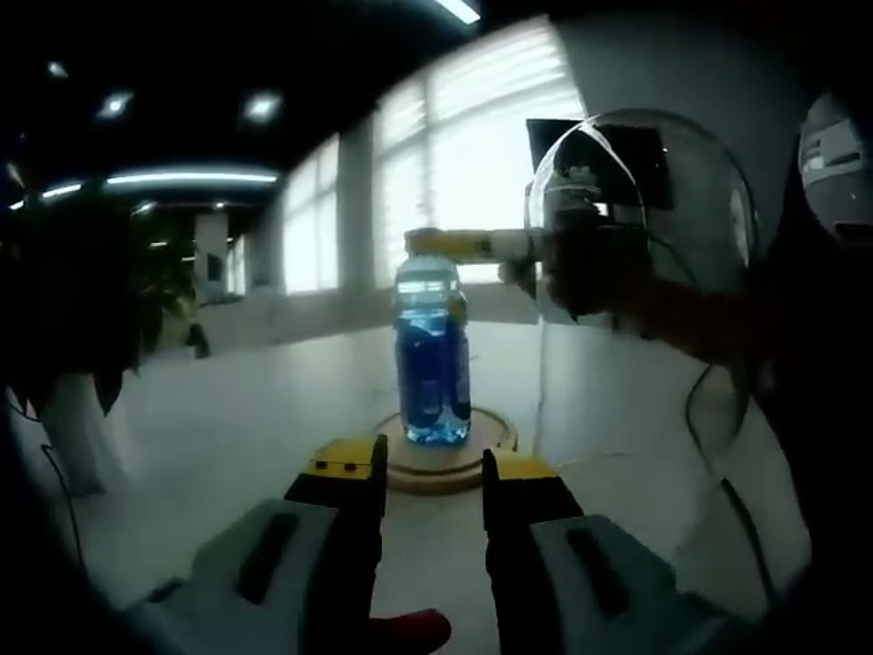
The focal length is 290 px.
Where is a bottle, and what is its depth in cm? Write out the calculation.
Pixel: (431, 303)
Endpoints: (395, 350), (466, 348)
Apparent span = sqrt((466 - 395)^2 + (350 - 348)^2) = 71 px
Actual span: about 6.6 cm
Distance = focal length * actual span / apparent span = 290 * 6.6 / 71 = 27.0 cm
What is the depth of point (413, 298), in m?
0.251
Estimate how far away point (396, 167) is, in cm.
211.6
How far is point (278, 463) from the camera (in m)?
0.241
